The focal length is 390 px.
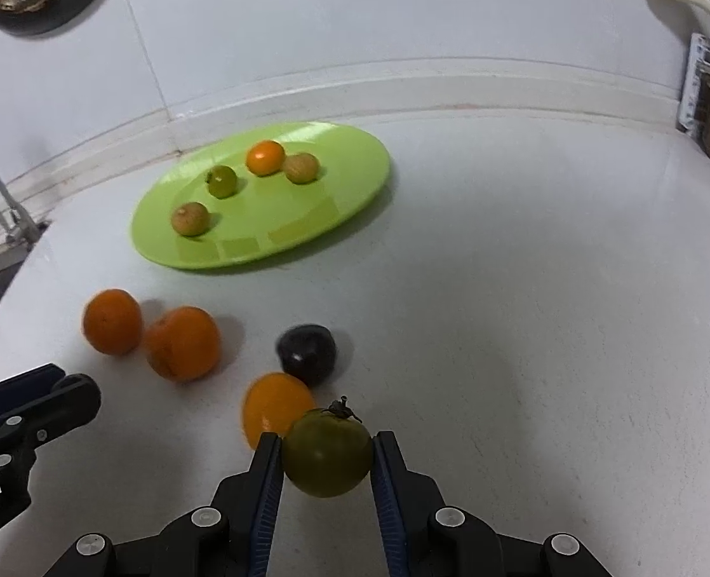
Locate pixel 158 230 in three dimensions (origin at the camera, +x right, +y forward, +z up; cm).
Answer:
(-15.2, 27.6, 4.9)

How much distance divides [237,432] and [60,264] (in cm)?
28.5

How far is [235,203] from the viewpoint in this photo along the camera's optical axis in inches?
11.84

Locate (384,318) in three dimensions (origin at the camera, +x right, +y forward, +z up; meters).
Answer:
(0.016, 0.205, -0.015)

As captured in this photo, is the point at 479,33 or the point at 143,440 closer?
the point at 143,440

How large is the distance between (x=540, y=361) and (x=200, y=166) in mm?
331

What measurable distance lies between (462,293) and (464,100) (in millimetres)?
304

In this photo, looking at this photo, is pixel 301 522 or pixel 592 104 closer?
pixel 301 522

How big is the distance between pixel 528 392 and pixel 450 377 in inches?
1.51

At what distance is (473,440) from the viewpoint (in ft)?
0.499

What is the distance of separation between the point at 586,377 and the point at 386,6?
0.393 metres

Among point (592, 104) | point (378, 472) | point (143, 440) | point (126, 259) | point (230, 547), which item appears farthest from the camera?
point (592, 104)

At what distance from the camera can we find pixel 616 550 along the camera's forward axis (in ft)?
0.345

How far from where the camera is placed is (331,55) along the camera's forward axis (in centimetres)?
37.7

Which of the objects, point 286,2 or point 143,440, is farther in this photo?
point 286,2

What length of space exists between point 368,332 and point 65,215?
1.379 feet

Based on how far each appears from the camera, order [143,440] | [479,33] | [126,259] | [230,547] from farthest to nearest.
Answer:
1. [479,33]
2. [126,259]
3. [143,440]
4. [230,547]

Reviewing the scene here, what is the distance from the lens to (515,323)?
0.633ft

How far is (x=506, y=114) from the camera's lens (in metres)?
0.397

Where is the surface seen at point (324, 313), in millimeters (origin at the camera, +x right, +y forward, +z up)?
(-16, 212, -14)

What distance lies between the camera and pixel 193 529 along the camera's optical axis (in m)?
0.062

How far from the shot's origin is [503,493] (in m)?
0.134

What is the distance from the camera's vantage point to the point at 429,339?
192 mm
